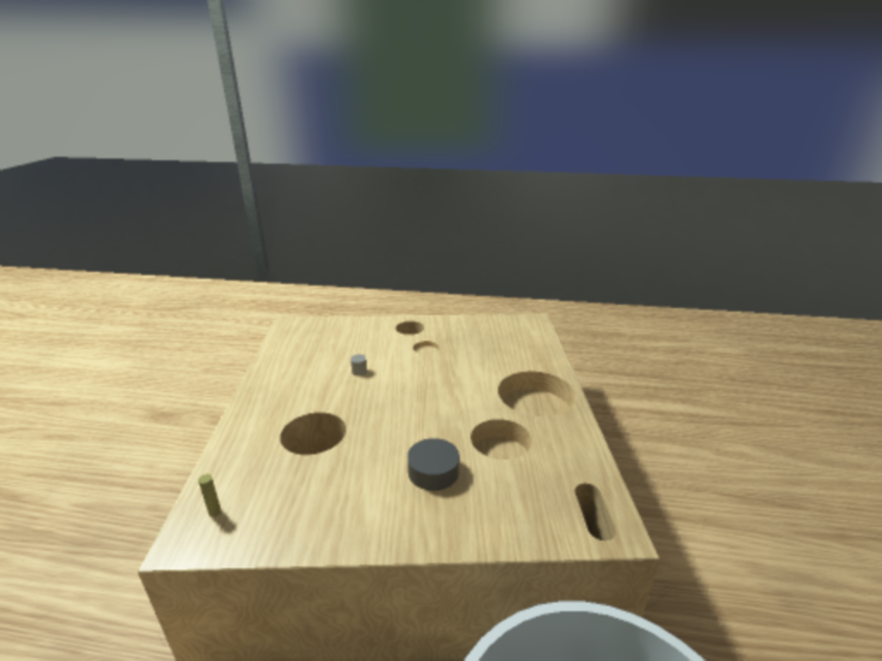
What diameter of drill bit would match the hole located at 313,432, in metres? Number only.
0.03
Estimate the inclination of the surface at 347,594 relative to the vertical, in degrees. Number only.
0
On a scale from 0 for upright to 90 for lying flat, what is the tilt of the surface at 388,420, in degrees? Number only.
90
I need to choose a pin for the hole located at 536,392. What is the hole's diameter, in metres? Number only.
0.04
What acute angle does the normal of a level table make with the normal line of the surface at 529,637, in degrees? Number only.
82
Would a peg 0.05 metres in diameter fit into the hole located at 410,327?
no
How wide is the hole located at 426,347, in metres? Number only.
0.02
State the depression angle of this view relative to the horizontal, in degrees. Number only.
29
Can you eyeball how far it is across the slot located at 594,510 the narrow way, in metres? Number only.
0.01
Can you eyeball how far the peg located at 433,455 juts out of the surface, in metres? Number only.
0.01
